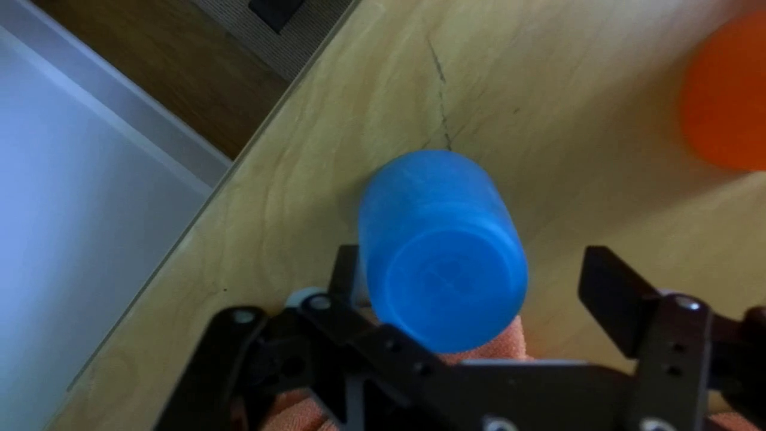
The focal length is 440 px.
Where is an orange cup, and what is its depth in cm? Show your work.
Position in the image: (727, 96)
Edge pixels: (721, 26), (721, 167)
Size in the image = 167 - 26 = 141 px
Real size: about 6.6 cm
Depth = focal length * real size / size in the image = 440 * 6.6 / 141 = 20.6 cm
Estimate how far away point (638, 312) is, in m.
0.12
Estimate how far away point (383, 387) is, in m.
0.09
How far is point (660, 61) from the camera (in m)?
0.21
